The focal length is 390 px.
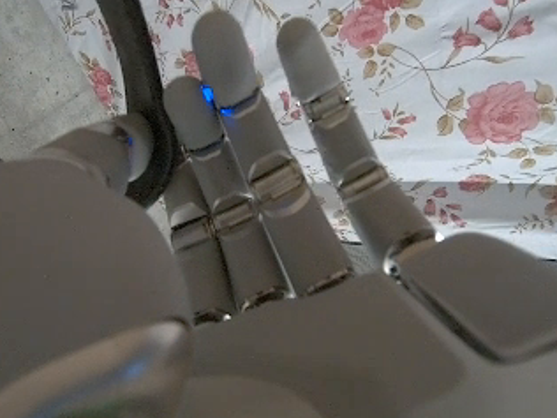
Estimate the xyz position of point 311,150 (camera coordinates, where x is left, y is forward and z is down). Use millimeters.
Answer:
(-52, 700, -94)

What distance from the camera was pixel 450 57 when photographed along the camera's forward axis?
1.752 ft

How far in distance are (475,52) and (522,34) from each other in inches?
1.85

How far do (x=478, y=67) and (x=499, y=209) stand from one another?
21.2 centimetres

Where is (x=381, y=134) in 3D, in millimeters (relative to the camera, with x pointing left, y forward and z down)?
(-152, 632, -105)

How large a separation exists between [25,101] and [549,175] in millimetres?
966

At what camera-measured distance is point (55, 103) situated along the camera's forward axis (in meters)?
0.870

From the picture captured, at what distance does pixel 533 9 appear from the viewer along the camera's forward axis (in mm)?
477

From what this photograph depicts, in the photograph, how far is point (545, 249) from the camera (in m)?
0.635

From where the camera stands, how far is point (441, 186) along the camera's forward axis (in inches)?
26.74

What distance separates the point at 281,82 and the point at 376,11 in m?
0.173

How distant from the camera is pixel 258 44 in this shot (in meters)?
0.621

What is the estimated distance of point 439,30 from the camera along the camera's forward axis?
0.521 metres

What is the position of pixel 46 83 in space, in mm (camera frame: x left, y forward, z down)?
(546, 846, -271)

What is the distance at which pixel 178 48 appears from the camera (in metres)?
0.682

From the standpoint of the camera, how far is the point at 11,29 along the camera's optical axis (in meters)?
0.766

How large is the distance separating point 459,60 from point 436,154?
13.0cm
